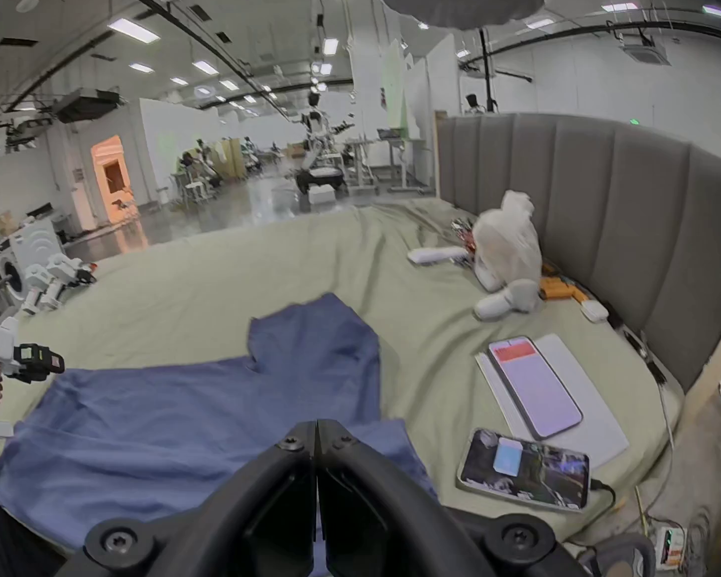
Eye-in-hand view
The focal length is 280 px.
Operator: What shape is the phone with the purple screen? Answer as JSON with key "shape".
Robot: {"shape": "rectangular"}
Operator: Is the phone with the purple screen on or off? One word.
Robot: On
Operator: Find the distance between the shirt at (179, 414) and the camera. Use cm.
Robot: about 29.2 cm
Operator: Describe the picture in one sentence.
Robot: A black gripper is over a bed with a green sheet, on which lie a blue garment, two phones and a white plush toy, with a large workshop-like room behind.
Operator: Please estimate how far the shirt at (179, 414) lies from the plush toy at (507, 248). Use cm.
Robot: about 58.9 cm
